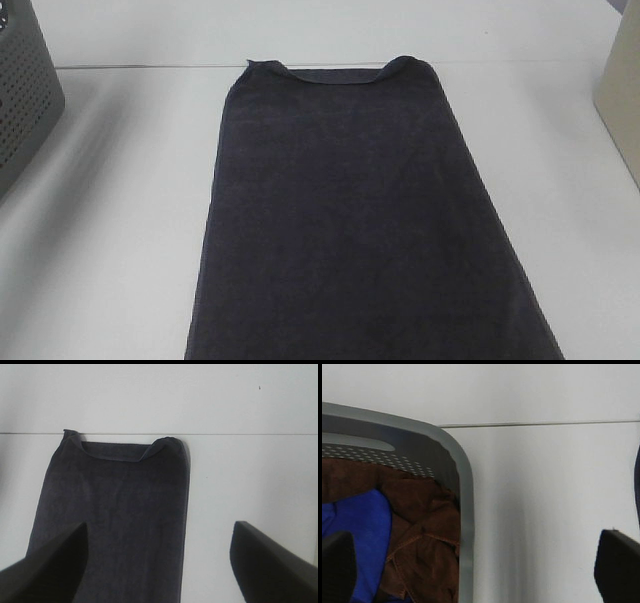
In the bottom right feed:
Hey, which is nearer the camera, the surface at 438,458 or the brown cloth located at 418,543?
surface at 438,458

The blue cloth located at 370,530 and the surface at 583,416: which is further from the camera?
surface at 583,416

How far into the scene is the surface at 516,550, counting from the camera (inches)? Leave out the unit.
16.2

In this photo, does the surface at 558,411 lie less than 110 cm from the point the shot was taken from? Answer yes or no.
yes

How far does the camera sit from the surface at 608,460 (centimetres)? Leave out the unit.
43.7

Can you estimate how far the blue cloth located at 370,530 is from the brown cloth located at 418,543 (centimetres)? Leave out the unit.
5.3

